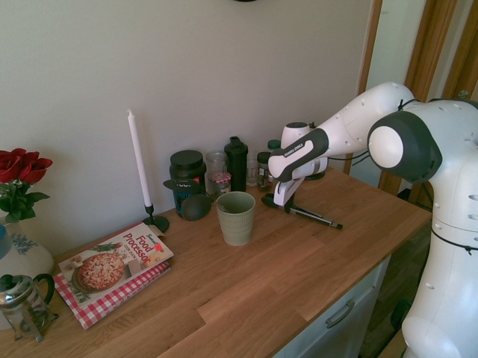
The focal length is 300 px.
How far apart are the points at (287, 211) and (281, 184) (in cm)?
17.8
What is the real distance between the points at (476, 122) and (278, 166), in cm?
44.3
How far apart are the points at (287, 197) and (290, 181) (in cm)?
5.6
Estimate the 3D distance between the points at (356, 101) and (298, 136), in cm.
29.3
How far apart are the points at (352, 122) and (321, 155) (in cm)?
11.8
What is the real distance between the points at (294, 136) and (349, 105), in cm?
27.4
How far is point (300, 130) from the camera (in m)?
0.875
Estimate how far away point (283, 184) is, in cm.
94.5
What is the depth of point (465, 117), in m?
0.459
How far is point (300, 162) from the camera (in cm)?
74.1
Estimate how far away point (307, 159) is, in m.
0.719
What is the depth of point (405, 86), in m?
0.544
